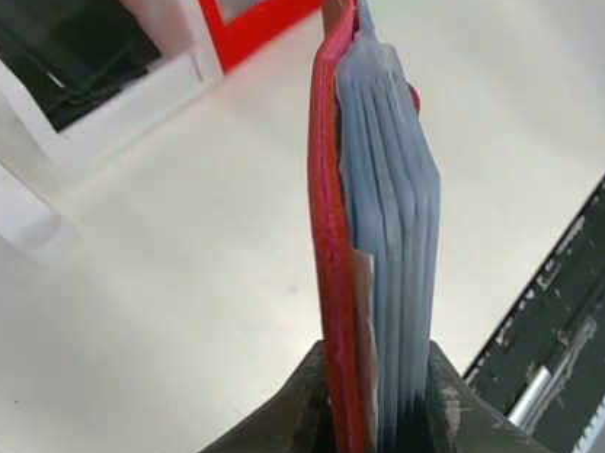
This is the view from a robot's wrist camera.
Tell me how far into the scene point column 262, row 442 sits, measured from the camera. 8.8 cm
Tell me how far into the scene point column 3, row 160 sits, measured from the camera. 40.3 cm
Tell me how far into the scene point column 233, row 307 sits, measured from the camera. 42.3 cm
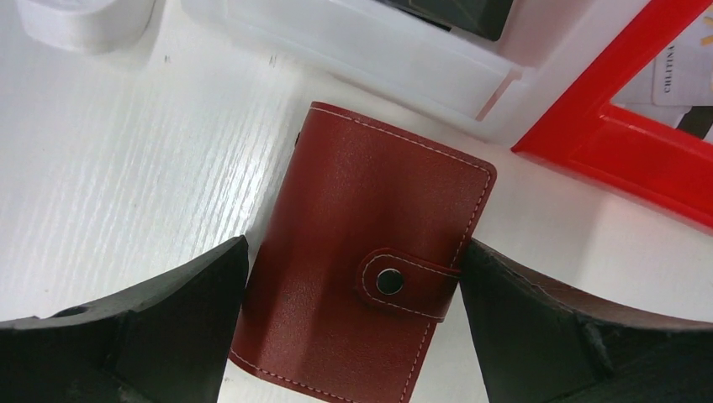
Tell me how far into the scene point column 358, row 143 sits, measured from the camera. 12.6 cm
Tell me how far into the scene point column 514, row 16 sits, measured from the camera. 13.4 cm
Tell me how far into the scene point column 157, row 383 sits, measured from the camera. 8.1 cm
